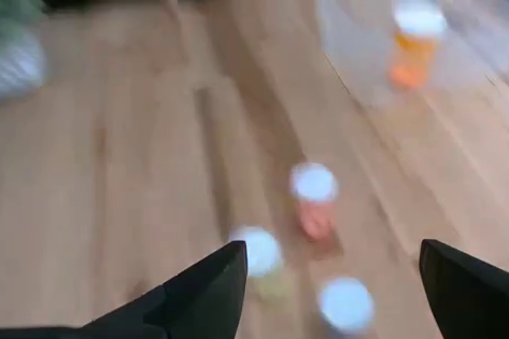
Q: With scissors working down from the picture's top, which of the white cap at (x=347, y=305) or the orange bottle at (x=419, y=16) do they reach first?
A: the orange bottle
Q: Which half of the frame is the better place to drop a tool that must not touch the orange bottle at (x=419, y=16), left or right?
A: left
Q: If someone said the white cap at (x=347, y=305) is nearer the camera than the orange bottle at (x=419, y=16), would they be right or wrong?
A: right
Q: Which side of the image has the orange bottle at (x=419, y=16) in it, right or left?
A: right
